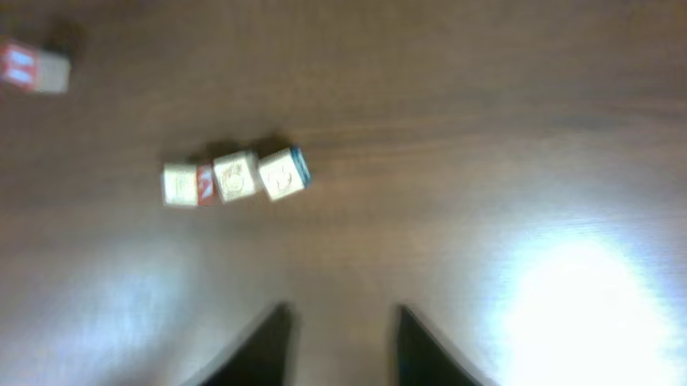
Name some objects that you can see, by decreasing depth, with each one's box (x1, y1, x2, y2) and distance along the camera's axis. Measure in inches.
1. small white block: [162, 164, 199, 206], 12.2 in
2. red and white block: [162, 164, 216, 207], 12.2 in
3. small white block: [34, 50, 71, 93], 12.1 in
4. red and white block: [0, 42, 71, 93], 11.7 in
5. small white block: [214, 151, 261, 203], 11.6 in
6. small white block: [259, 147, 310, 201], 11.4 in

